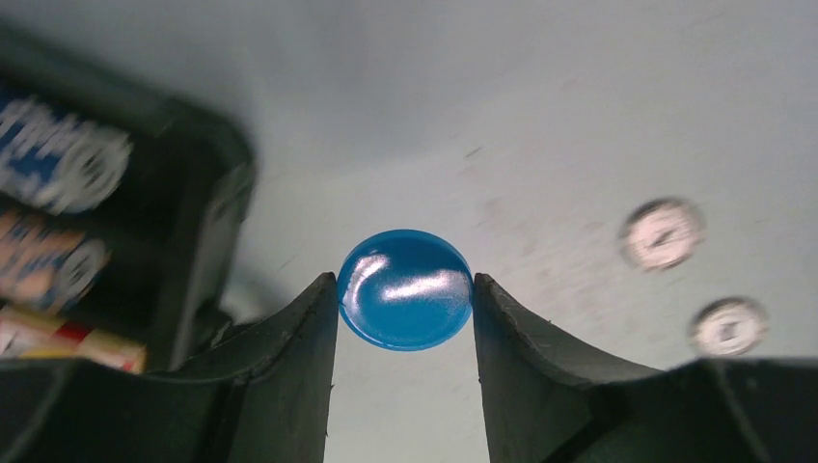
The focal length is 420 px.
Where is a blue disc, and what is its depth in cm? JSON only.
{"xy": [404, 277], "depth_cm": 14.5}
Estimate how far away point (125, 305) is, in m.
0.209
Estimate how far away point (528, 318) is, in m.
0.100
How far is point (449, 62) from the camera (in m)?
0.198
